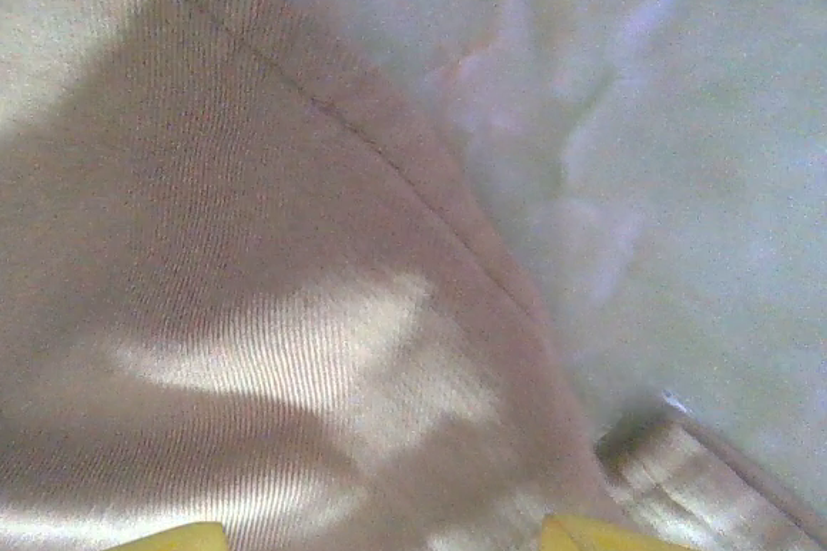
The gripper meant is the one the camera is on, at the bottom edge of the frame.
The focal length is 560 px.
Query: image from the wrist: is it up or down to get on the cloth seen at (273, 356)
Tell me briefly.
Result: Up, toward the cloth seen at (273, 356).
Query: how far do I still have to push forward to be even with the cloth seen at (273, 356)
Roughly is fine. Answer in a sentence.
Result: The cloth seen at (273, 356) is 47mm ahead.
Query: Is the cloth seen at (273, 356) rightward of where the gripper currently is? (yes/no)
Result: no
